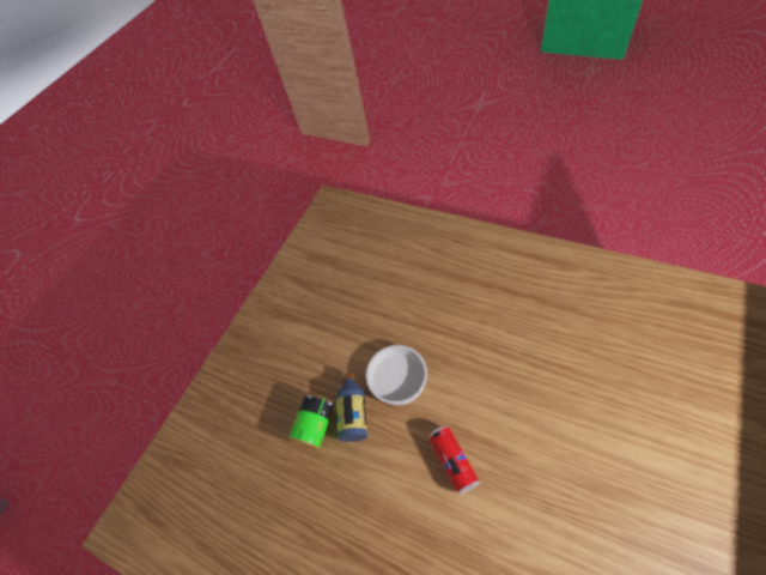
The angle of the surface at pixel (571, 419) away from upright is 90°.
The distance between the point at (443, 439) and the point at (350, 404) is 22.4 cm.
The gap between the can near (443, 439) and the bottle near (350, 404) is 14.0 cm.
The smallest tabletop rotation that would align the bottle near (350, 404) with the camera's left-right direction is 84°.
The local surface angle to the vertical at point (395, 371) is 90°.
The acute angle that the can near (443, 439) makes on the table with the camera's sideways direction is 65°.
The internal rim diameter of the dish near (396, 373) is 13.9 cm.
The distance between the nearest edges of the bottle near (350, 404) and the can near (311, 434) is 0.9 cm.
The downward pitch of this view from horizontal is 57°.
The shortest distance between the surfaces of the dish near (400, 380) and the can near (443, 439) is 8.9 cm.
